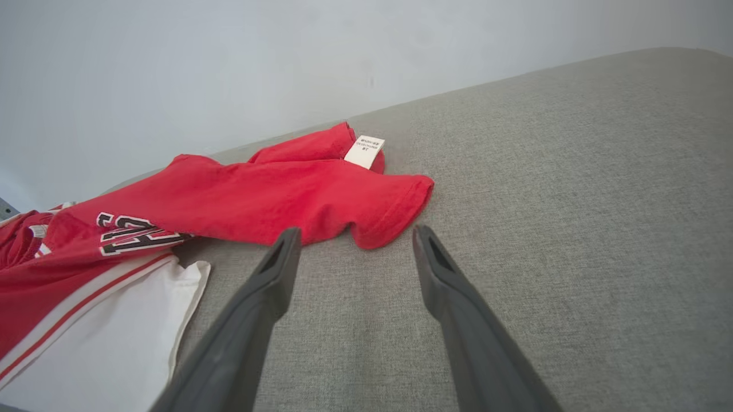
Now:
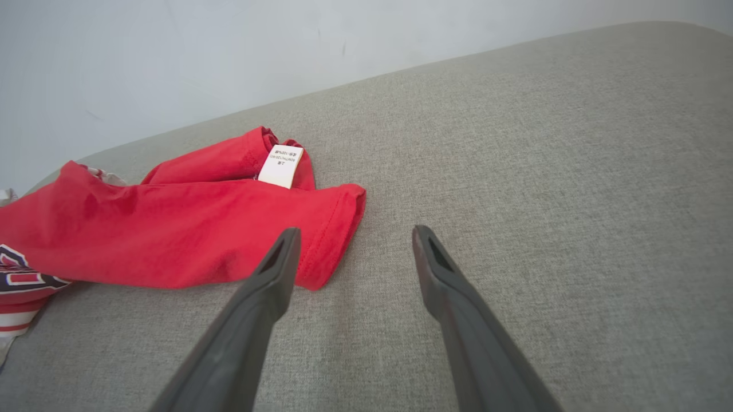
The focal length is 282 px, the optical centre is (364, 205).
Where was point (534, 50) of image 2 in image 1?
[548, 77]
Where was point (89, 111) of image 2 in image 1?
[143, 136]
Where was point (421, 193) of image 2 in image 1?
[449, 196]
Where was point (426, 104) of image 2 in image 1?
[450, 124]
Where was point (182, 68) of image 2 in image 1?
[229, 98]
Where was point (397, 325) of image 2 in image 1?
hidden
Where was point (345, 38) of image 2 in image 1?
[373, 71]
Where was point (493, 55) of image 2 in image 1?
[510, 82]
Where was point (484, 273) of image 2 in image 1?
[506, 259]
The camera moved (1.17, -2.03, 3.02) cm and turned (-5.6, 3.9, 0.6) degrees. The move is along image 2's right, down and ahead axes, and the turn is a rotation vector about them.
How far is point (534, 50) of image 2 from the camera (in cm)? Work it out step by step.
Same point in image 1: (548, 77)
Lens distortion: small
With the camera's turn undone = (548, 77) rotated by (5.6, -3.9, -0.6) degrees = (529, 46)
Shift in x = 529 - 534 = -5 px, too small to triangulate
Depth by eye ~ 30.1 cm
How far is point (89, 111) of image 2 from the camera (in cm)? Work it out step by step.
Same point in image 1: (143, 136)
Lens distortion: too large to triangulate
Depth by eye ~ 56.4 cm
